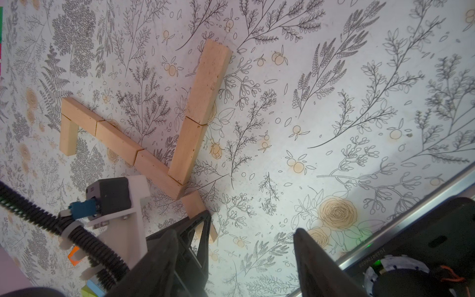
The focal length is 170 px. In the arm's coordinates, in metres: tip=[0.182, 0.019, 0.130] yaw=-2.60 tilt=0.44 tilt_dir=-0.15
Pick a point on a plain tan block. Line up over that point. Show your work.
Plain tan block: pixel (215, 58)
Spot straight below the gripper: (269, 169)
Error right in the picture ≈ -0.064 m
Error up in the picture ≈ 0.123 m
Picture right, in the arm's axes = (cos(yaw), sin(yaw)) = (cos(-2.60), sin(-2.60)) = (-0.857, -0.516)
Picture up, in the arm's axes = (-sin(yaw), cos(yaw)) = (0.516, -0.857)
Move = error right × picture right + error up × picture up = -0.064 × (-0.857, -0.516) + 0.123 × (0.516, -0.857) = (0.118, -0.072) m
Goal = tip + move = (0.182, 0.019) + (0.118, -0.072) = (0.300, -0.053) m
Length of the move = √(0.118² + (-0.072)²) = 0.138 m
Lined up before moving (within 0.02 m)? 0.138 ≥ 0.02, so no
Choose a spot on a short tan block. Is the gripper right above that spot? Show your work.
Short tan block: pixel (151, 167)
Spot straight below the gripper: (269, 169)
Error right in the picture ≈ -0.178 m
Error up in the picture ≈ -0.013 m
Picture right, in the arm's axes = (cos(yaw), sin(yaw)) = (cos(-2.60), sin(-2.60)) = (-0.857, -0.516)
Picture up, in the arm's axes = (-sin(yaw), cos(yaw)) = (0.516, -0.857)
Move = error right × picture right + error up × picture up = -0.178 × (-0.857, -0.516) + (-0.013) × (0.516, -0.857) = (0.146, 0.103) m
Goal = tip + move = (0.182, 0.019) + (0.146, 0.103) = (0.328, 0.122) m
Length of the move = √(0.146² + 0.103²) = 0.179 m
Lined up (within 0.02 m)? 0.179 ≥ 0.02, so no
